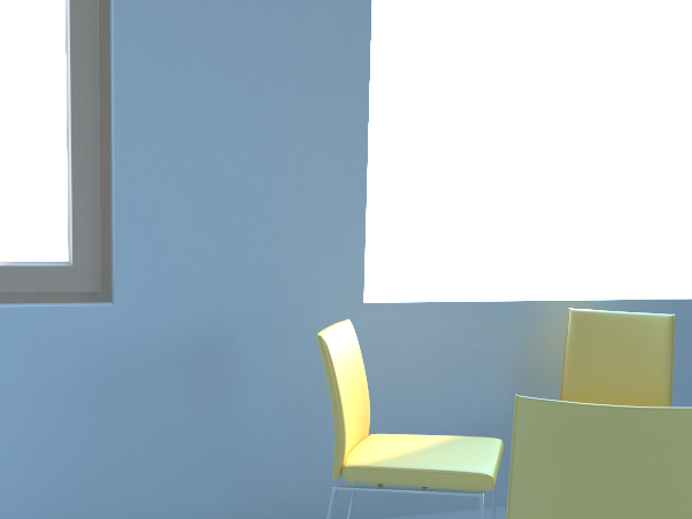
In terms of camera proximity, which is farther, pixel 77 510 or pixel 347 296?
pixel 347 296

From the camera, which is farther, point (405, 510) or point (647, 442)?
point (405, 510)

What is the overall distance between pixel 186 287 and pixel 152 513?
69cm

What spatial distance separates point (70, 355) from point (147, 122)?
696 mm

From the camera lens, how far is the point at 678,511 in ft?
6.09

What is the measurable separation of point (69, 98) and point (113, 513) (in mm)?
1204

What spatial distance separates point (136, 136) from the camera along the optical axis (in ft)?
9.68

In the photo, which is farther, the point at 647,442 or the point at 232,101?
the point at 232,101

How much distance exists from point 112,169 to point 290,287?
24.4 inches

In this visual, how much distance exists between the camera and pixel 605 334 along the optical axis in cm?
328

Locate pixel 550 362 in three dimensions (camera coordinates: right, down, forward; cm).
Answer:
(70, 35, 345)

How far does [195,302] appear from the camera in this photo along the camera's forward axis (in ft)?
9.97

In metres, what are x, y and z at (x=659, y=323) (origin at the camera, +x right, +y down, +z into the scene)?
(1.01, 0.20, 3.23)

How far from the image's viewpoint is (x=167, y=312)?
9.89 ft

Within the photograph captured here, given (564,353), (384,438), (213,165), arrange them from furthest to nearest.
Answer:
(564,353) → (213,165) → (384,438)

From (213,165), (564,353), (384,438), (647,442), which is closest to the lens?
(647,442)

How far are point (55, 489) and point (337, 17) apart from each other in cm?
161

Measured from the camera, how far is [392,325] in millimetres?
3248

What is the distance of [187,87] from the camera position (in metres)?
2.99

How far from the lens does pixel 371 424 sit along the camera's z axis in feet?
10.7

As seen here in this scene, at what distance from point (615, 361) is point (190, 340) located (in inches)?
53.4

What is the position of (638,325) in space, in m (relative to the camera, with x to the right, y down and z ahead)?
(0.95, 0.21, 3.26)

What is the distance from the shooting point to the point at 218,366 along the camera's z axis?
3.08 metres
